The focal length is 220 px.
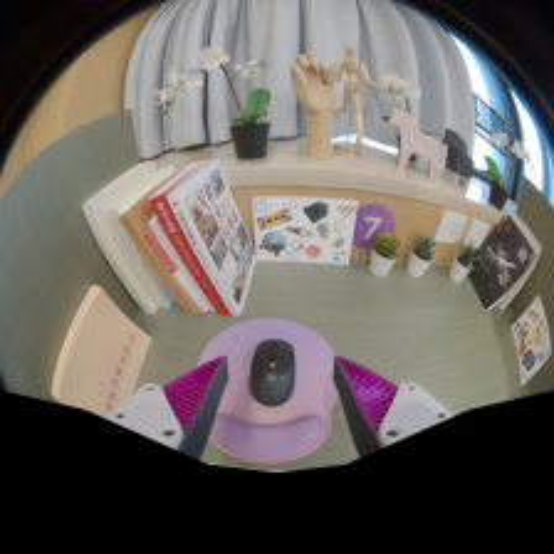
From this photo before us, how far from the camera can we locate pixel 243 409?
0.877ft

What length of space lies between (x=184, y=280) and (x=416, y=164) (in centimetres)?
66.5

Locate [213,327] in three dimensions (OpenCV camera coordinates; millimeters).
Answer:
(-116, 94, 379)

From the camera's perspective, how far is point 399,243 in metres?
0.410

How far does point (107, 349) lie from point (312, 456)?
35.0 centimetres

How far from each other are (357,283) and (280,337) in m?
0.207

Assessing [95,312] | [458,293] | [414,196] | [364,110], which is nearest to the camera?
[95,312]

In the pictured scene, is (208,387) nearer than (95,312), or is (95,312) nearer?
(208,387)

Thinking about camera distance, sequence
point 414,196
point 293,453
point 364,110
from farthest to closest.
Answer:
point 364,110
point 414,196
point 293,453

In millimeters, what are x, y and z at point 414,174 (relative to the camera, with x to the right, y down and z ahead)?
(317, -236, 385)

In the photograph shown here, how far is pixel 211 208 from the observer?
1.055ft

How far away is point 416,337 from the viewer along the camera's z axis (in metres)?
0.337

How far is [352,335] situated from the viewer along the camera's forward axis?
356 mm

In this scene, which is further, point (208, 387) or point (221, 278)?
point (221, 278)

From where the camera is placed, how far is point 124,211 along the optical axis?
239 mm

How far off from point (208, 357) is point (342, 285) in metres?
0.296

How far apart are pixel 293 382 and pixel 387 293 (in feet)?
0.906

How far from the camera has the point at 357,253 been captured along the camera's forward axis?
1.598ft

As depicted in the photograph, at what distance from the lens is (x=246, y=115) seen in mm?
355

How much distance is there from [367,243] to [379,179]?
0.157 m

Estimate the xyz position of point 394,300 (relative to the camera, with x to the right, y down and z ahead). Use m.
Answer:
(0.244, 0.051, 0.403)

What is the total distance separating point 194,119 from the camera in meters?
0.465

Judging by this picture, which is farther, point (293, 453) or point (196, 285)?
point (196, 285)
